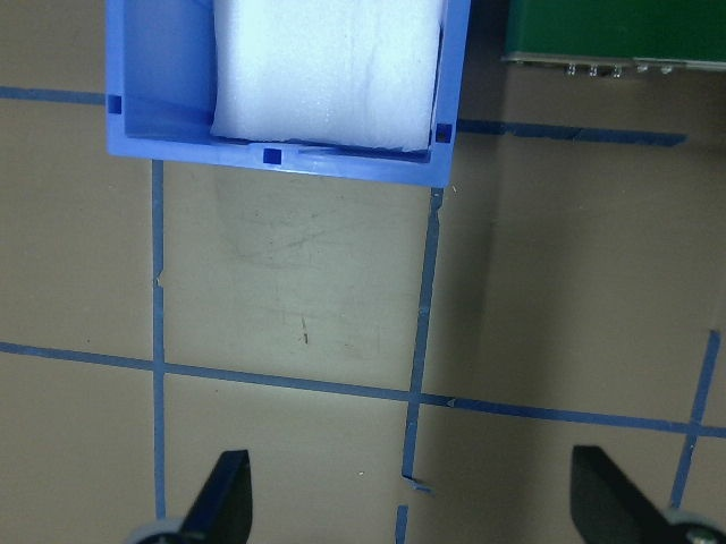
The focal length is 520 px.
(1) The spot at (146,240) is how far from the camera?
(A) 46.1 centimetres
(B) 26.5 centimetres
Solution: (A)
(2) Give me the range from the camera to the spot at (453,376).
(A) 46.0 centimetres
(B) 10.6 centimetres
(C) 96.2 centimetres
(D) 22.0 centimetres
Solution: (A)
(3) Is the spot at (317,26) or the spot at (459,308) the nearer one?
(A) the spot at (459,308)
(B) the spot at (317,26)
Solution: (B)
